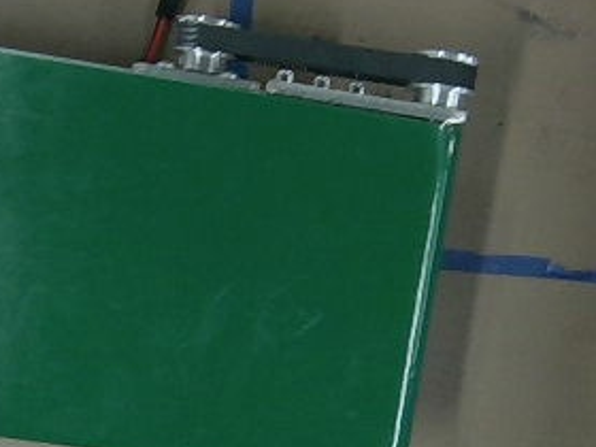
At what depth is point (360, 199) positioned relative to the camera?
0.387m

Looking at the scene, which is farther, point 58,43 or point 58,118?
point 58,43

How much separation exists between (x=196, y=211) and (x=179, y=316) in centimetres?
4.1

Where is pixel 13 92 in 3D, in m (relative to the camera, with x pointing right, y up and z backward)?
(-0.106, 0.049, -0.373)

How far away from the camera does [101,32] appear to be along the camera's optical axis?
43.9cm

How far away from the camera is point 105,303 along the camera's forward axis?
0.382 meters

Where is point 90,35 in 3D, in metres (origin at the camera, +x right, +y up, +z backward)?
(-0.091, 0.082, -0.438)

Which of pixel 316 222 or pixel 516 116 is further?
pixel 516 116

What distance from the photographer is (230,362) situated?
0.387m

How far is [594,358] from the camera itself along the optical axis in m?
0.470

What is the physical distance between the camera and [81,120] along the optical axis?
1.234 ft

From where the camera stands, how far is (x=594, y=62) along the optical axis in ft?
1.507

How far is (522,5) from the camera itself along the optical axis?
1.491ft

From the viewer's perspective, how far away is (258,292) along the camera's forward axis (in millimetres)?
386

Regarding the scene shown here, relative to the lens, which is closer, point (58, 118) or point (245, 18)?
point (58, 118)

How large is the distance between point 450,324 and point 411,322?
7.5cm

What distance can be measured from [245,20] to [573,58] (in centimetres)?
15.1

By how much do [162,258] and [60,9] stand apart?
13.0cm

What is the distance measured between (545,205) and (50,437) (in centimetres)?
24.6

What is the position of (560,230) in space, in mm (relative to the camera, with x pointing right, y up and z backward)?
(124, -4, -464)

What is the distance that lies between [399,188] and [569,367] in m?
0.147
